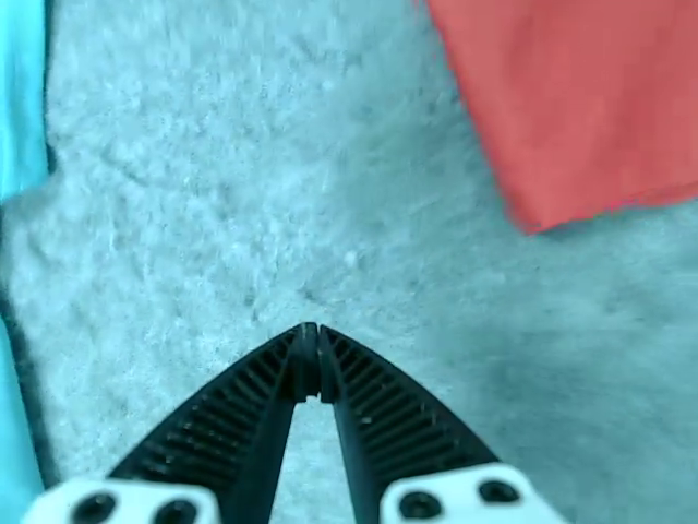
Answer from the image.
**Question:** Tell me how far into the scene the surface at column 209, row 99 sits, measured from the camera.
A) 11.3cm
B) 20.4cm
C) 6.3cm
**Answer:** B

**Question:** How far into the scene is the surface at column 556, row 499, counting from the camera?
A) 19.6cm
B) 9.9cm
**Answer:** A

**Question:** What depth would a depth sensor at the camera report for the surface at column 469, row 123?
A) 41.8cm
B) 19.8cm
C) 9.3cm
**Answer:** B

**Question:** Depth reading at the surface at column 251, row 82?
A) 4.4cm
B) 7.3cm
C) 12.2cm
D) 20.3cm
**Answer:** D

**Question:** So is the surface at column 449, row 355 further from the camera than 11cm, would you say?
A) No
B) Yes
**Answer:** B

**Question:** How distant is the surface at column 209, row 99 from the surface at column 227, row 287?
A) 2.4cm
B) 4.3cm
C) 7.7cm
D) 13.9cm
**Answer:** C

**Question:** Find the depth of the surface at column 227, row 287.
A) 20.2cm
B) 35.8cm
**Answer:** A

